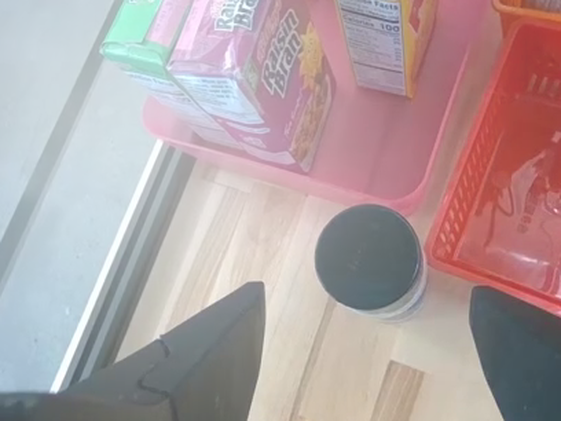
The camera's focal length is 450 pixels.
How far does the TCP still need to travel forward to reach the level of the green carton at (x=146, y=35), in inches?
5.5
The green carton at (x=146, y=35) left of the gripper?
yes
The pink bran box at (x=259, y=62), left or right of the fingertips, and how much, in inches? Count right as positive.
-1.7
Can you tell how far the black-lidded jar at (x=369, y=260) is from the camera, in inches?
7.2
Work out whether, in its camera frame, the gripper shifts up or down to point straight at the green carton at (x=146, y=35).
up
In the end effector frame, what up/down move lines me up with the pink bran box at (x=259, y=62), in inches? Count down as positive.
-2.2
